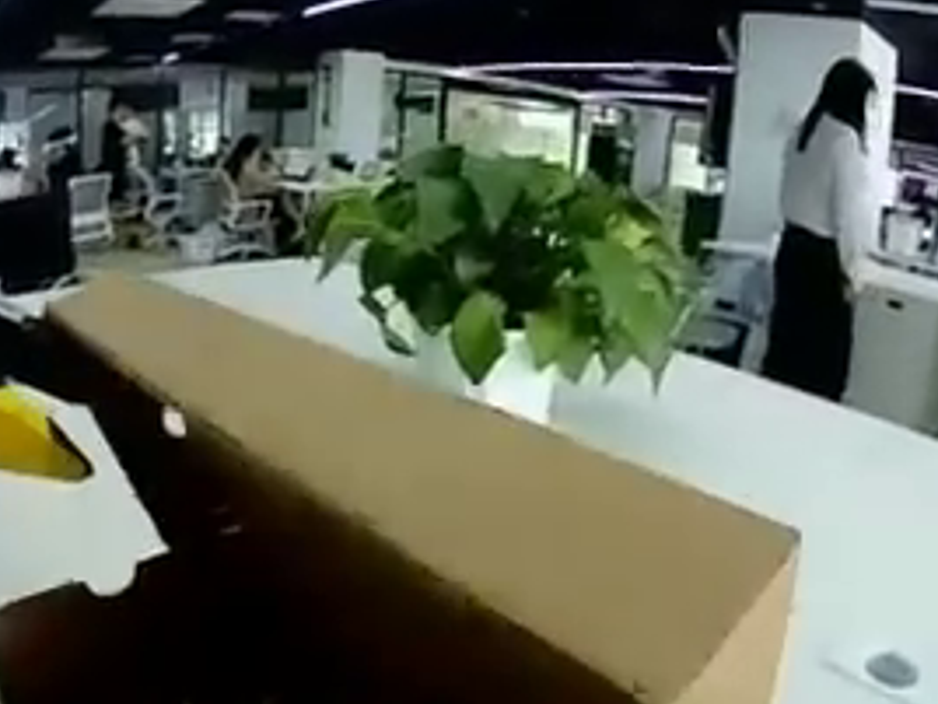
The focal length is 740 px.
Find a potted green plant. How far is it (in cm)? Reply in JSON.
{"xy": [502, 260], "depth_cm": 62.9}
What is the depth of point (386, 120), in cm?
602.7
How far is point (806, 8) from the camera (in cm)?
437.1
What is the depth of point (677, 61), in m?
5.294
